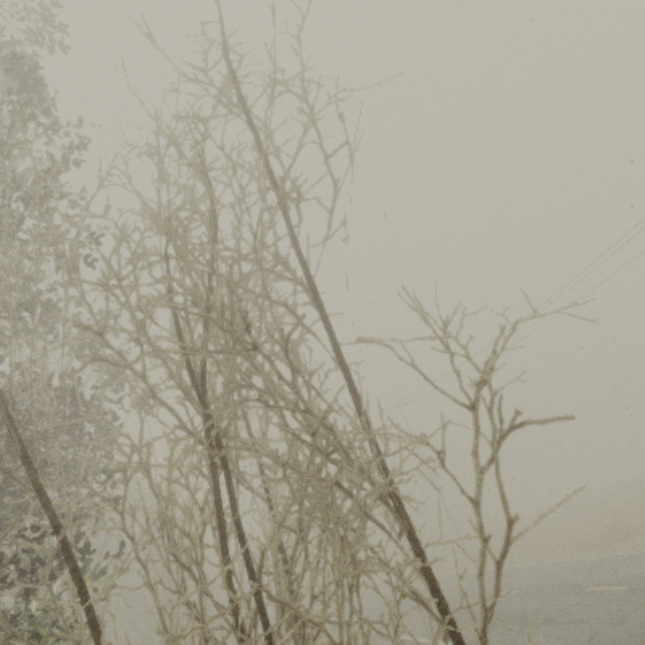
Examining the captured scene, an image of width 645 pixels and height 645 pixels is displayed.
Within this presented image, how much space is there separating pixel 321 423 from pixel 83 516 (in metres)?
7.17

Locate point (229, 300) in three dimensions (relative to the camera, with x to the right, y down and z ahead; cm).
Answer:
(-114, -27, 614)

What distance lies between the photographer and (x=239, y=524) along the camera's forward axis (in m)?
4.83

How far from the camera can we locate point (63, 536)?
4683mm

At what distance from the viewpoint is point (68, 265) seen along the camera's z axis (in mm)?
5391

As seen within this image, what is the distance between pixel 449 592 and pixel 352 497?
21.1 metres

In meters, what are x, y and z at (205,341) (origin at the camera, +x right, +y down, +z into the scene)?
(-1.37, 0.21, 5.84)

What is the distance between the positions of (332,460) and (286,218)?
2.82 metres

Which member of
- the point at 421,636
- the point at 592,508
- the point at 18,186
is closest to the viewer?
the point at 18,186

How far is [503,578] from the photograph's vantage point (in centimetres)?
2147

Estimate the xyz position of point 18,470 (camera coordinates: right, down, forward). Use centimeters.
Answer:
(-586, 282, 950)

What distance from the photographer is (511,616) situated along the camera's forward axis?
15258 mm

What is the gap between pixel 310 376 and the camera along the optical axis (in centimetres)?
513

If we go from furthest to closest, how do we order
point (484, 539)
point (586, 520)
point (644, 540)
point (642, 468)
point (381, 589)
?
point (642, 468)
point (381, 589)
point (586, 520)
point (644, 540)
point (484, 539)

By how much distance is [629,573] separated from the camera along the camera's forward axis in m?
15.0

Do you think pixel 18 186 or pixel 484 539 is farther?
pixel 18 186

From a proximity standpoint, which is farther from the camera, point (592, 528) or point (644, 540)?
point (592, 528)

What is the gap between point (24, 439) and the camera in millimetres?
9557

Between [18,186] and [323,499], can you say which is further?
[18,186]

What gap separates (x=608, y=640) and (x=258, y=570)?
952 centimetres

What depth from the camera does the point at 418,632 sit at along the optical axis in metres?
18.1

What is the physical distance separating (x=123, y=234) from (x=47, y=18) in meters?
6.80
